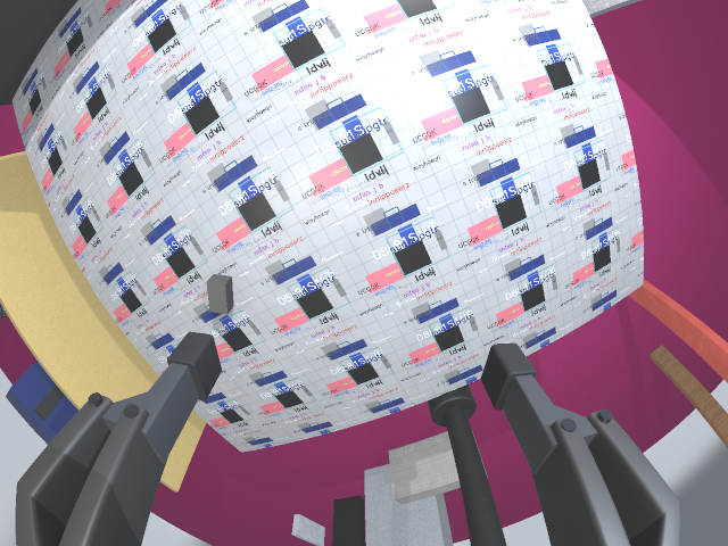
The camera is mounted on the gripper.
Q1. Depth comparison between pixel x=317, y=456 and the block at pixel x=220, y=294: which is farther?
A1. pixel x=317, y=456

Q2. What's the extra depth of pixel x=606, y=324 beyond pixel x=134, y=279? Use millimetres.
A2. 902

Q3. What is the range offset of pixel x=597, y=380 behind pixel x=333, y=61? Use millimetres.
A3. 1205

